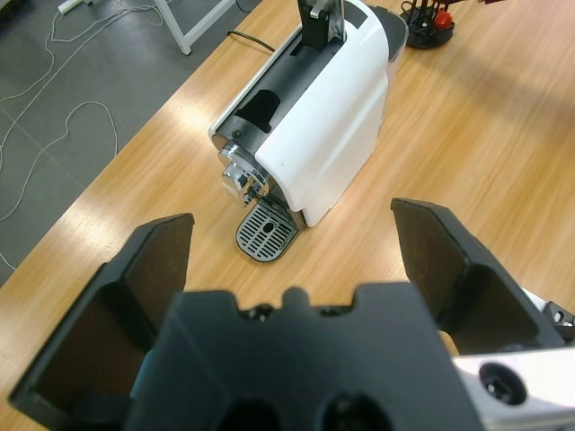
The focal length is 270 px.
how much further is the spot at pixel (384, 178) than the machine at (314, 118) from the cam
Roughly is fine.
188mm.
Estimate the distance that separates the spot at pixel (244, 74) and the machine at (314, 118). Roughly is fine.
383mm.
Please compute the straight-line distance between the spot at pixel (141, 340) and the spot at pixel (395, 18). Roughly is fine.
401mm.
If I'm looking through this camera, how far away is the spot at pixel (395, 18)? Roughly is fine.
310mm.
